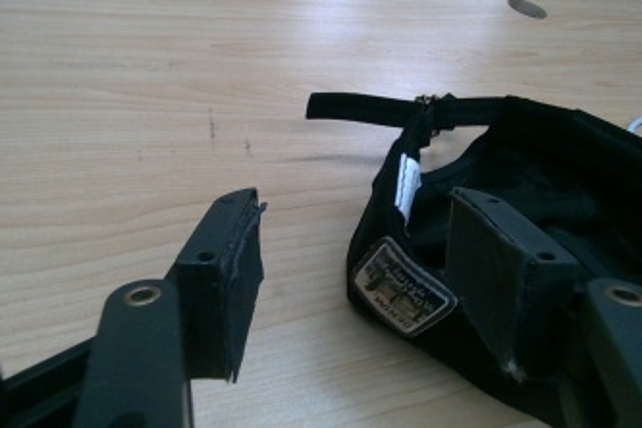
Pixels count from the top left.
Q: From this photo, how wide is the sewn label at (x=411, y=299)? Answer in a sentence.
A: A gripper closing on the sewn label at (x=411, y=299) needs an opening of about 3.2 cm.
